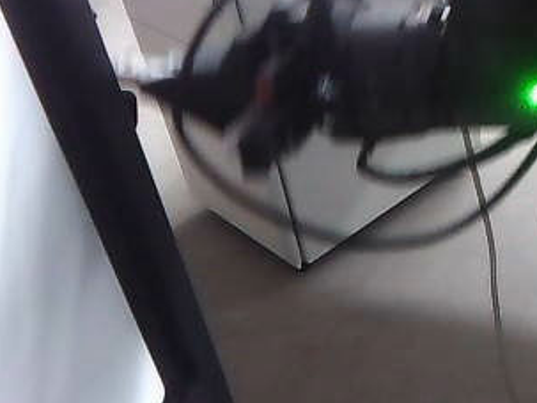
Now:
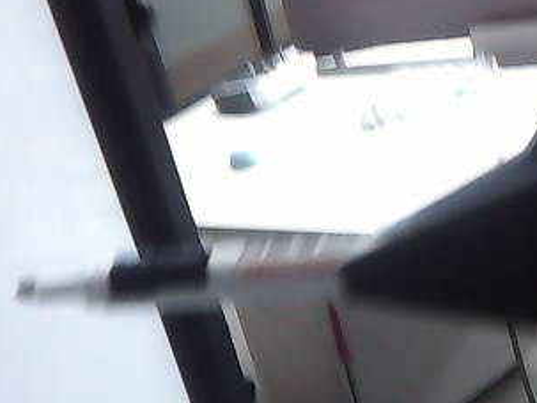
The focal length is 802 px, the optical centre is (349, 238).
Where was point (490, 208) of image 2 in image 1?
moved
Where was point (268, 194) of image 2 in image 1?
out of view
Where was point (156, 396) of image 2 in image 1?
out of view
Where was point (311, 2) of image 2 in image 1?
out of view
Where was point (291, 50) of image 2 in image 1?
out of view
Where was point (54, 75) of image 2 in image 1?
out of view
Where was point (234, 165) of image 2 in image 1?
out of view
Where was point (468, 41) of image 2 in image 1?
out of view
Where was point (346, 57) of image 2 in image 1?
out of view
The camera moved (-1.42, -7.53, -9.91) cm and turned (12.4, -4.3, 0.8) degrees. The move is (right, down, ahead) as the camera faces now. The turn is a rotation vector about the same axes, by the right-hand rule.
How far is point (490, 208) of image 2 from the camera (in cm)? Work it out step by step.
Same point in image 1: it moved, so can't triangulate
Depth by eye ≈ 19.0 cm
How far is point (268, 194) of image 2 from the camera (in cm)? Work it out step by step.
Same point in image 1: out of view, so can't triangulate
Depth by eye ≈ 110.5 cm
